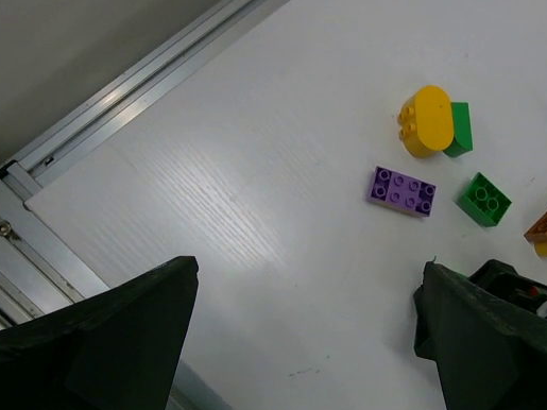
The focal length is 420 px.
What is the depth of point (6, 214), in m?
0.338
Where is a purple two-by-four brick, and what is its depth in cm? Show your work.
Location: (395, 191)
Edges: (372, 182), (431, 202)
Apparent span = sqrt((431 - 372)^2 + (202 - 182)^2) = 62 px
Real span: about 6.2 cm
Distance from the camera = focal length * real span / apparent span = 420 * 6.2 / 62 = 42.0 cm
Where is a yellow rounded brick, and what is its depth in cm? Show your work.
Location: (426, 134)
Edges: (422, 89), (429, 156)
Apparent span = sqrt((429 - 422)^2 + (156 - 89)^2) = 67 px
Real span: about 6.4 cm
Distance from the camera = focal length * real span / apparent span = 420 * 6.4 / 67 = 40.1 cm
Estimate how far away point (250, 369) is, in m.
0.363
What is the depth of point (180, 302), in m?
0.135
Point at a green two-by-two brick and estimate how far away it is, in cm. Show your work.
Location: (462, 144)
Edges: (458, 102), (458, 155)
Apparent span = 155 - 102 = 53 px
Real span: about 5.1 cm
Distance from the camera = focal length * real span / apparent span = 420 * 5.1 / 53 = 40.4 cm
